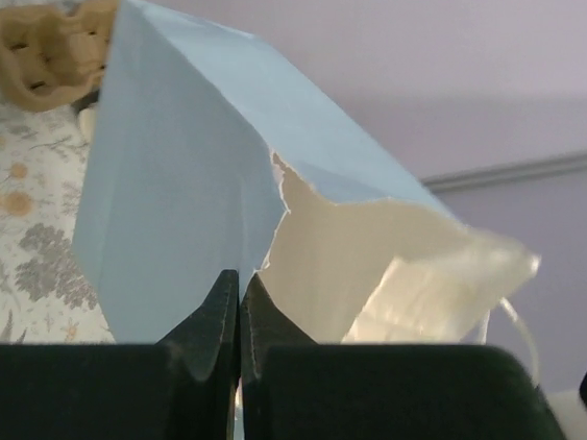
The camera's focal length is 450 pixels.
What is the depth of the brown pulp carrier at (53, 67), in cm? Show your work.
Actual size ≈ 11.2 cm
Edges: (47, 5), (58, 106)
Size in the image = sqrt((58 - 47)^2 + (106 - 5)^2) = 102 px
Depth = focal length * actual size / size in the image = 450 * 11.2 / 102 = 49.4 cm
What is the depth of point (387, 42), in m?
0.699
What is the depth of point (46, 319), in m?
0.520
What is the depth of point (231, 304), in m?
0.109
